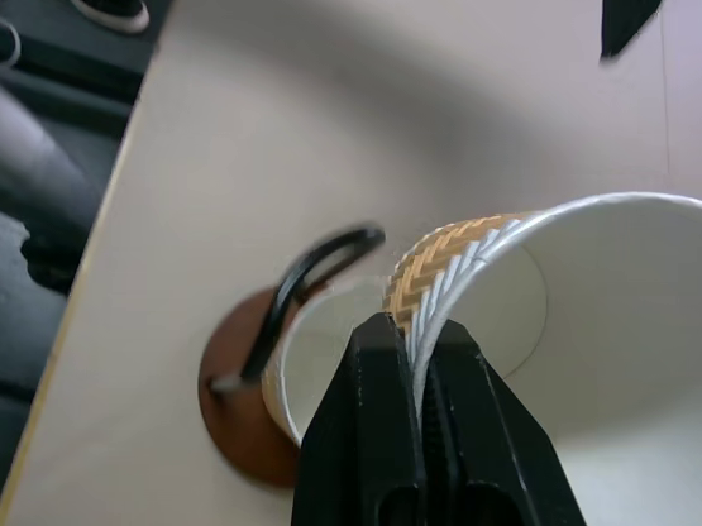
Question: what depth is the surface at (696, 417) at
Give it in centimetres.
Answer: 9.7 centimetres

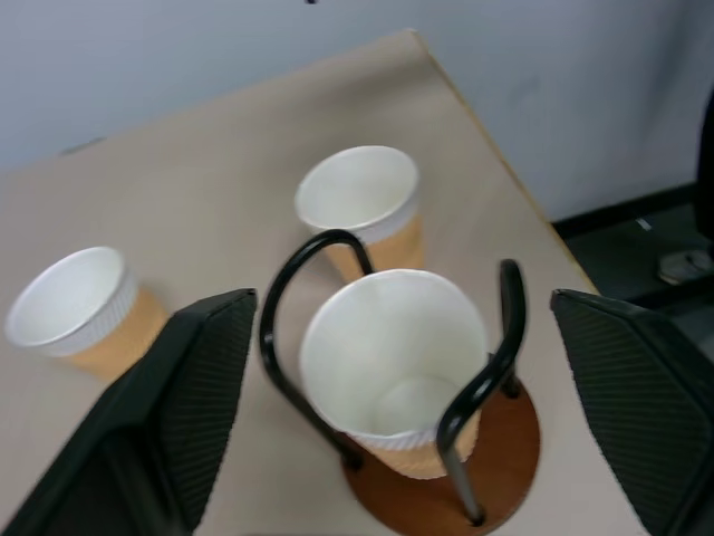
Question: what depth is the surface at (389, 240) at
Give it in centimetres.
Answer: 25.7 centimetres

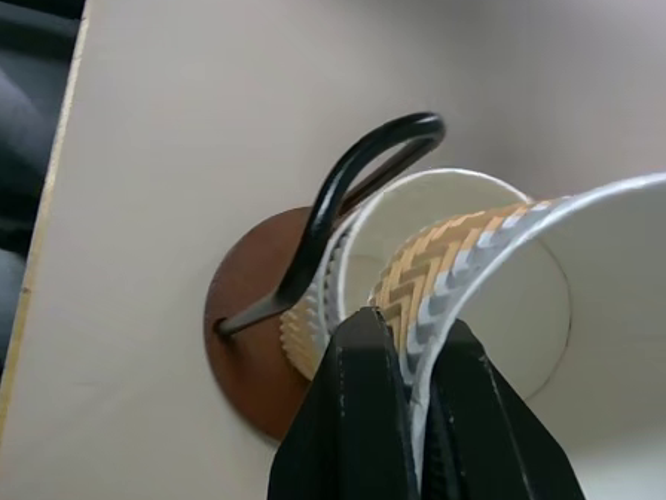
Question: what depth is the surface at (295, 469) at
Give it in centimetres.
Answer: 6.3 centimetres

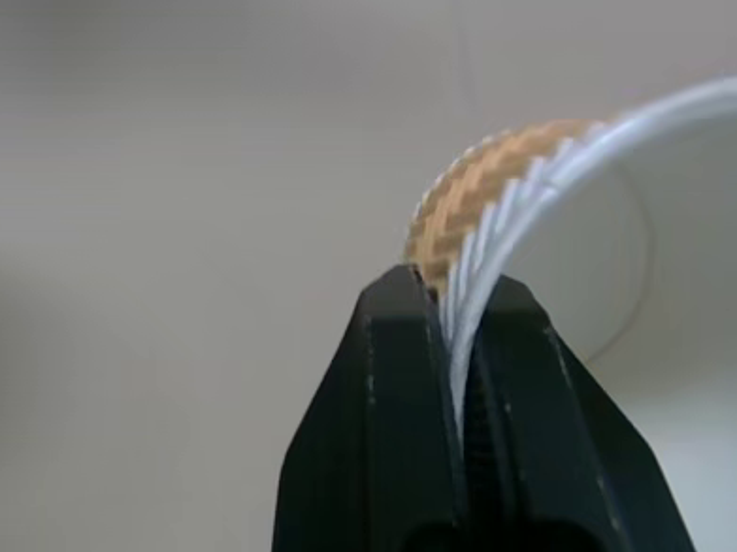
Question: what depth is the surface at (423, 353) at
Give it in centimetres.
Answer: 6.8 centimetres

